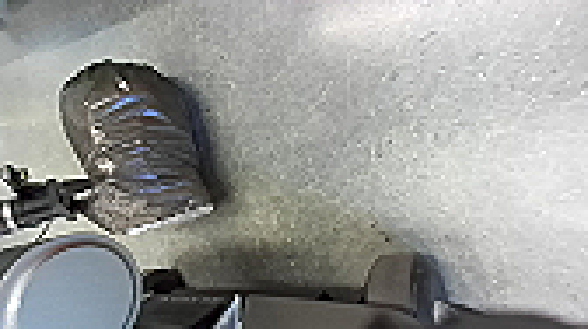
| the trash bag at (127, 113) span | 28.0 centimetres |
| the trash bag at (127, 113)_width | 18.9 centimetres |
